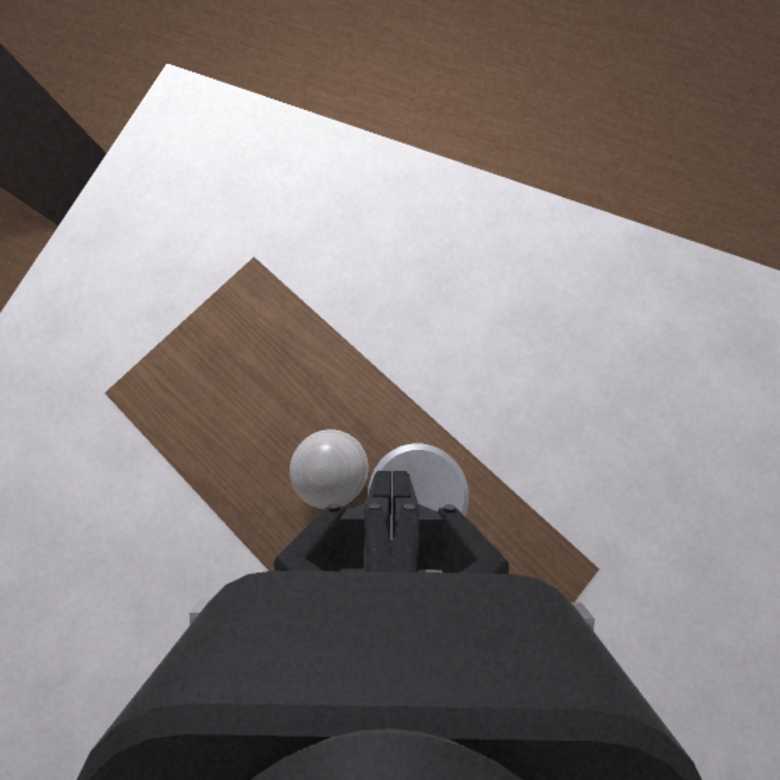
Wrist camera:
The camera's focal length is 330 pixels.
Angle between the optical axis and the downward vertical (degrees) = 11
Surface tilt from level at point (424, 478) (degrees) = 0
